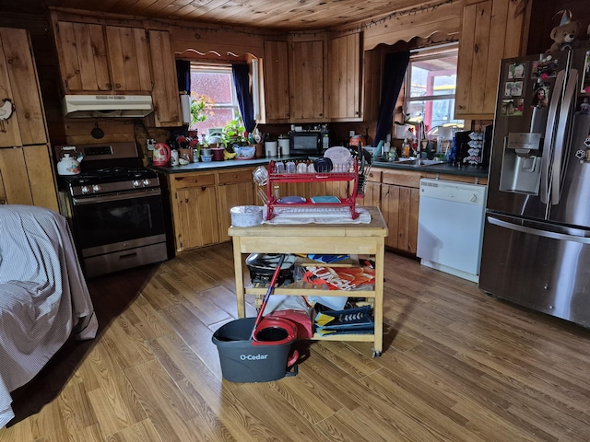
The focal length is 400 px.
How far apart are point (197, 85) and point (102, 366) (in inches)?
129

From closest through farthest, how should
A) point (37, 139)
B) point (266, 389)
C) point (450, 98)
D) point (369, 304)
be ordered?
point (266, 389)
point (369, 304)
point (37, 139)
point (450, 98)

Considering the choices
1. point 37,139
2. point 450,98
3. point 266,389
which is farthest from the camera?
point 450,98

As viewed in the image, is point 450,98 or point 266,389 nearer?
point 266,389

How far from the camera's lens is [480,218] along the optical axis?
3043 mm

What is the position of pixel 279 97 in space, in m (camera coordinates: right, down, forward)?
(-0.18, -1.45, 4.64)

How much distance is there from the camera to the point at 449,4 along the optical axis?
11.0 ft

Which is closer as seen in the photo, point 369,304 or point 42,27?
point 369,304

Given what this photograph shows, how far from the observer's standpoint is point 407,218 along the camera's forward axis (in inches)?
144

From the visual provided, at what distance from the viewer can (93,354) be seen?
2354 millimetres

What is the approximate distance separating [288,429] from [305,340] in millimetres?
723

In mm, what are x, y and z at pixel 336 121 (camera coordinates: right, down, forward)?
(487, -1162, 4613)

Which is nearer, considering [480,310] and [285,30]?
[480,310]

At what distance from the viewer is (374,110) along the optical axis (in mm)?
4410

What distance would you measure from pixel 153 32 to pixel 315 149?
2.06 meters

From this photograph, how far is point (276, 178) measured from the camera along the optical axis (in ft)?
6.97

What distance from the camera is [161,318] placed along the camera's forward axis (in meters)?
2.78

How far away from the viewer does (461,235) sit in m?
3.21

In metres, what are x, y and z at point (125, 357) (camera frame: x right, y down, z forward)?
(-0.99, 0.80, 2.31)

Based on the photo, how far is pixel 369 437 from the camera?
1690mm

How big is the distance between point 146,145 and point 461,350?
352cm

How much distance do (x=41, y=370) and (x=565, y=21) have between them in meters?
3.72

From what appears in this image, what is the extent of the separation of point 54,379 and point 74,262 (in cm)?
66
